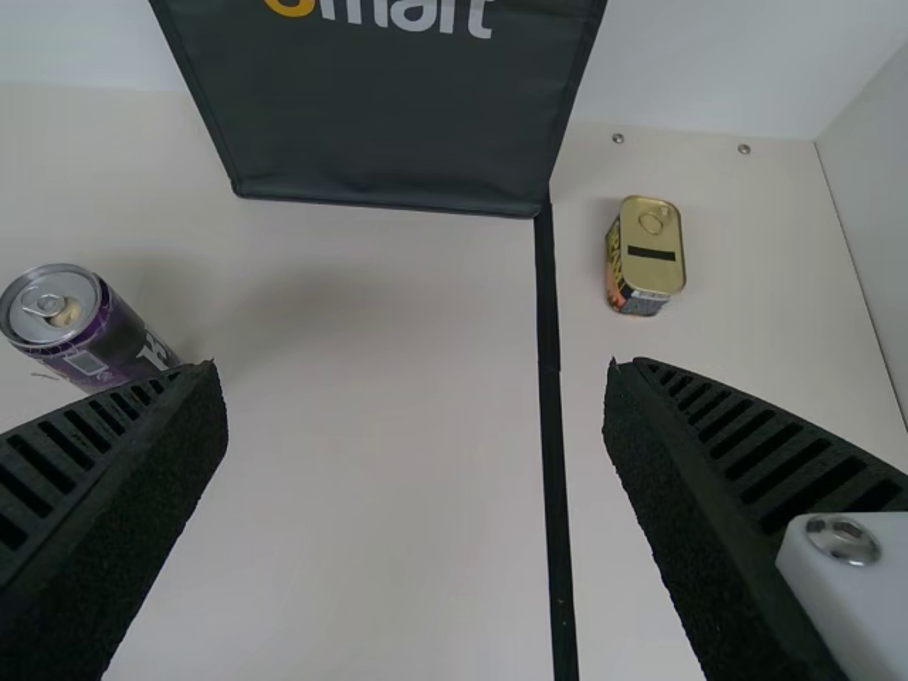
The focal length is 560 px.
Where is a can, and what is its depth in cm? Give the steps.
Location: (87, 338)
Edges: (51, 368), (121, 298)
Size in pixels = sqrt((121 - 51)**2 + (368 - 298)**2) = 99 px
Actual size ~ 5.3 cm
Distance from the camera = focal length * actual size / size in pixels = 560 * 5.3 / 99 = 30.0 cm
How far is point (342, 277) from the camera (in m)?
0.50
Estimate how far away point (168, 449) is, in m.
0.09
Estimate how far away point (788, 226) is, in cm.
56.3
